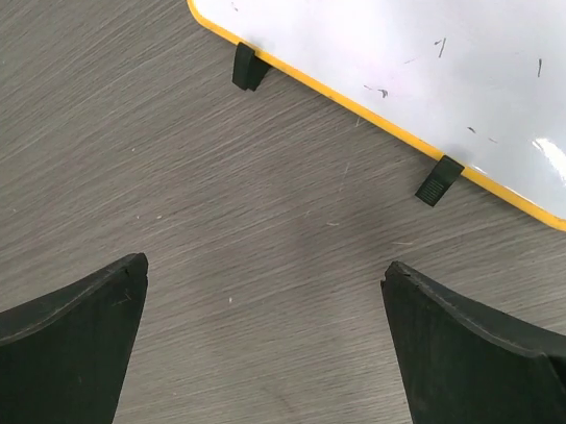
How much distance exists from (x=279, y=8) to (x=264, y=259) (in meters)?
0.167

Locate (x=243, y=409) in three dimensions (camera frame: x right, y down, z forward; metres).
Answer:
(-0.029, 0.145, 0.295)

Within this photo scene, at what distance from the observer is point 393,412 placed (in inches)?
10.22

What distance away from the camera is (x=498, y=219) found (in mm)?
245

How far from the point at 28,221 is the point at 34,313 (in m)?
0.349

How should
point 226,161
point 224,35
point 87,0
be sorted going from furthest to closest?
point 87,0, point 226,161, point 224,35

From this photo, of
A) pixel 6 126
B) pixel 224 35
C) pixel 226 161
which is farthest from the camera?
pixel 6 126

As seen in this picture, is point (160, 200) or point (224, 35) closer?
point (224, 35)

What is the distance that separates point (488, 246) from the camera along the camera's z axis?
0.807 feet

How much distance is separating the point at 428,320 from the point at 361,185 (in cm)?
17.5

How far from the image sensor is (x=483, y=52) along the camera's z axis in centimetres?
20.1

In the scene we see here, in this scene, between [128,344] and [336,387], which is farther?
[336,387]

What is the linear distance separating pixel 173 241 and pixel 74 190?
11.8cm

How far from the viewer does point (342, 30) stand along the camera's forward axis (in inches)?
9.38

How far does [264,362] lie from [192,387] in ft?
0.216

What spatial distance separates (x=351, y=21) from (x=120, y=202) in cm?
23.3

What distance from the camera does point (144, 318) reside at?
33.0 centimetres

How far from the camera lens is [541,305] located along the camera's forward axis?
235 mm

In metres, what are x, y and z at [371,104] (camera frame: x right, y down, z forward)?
(0.052, -0.063, 0.243)

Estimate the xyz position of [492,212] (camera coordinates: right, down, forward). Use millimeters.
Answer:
(125, 0, 246)

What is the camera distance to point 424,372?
0.354 feet

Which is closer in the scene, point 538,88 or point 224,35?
point 538,88

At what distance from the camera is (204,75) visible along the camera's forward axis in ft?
1.052
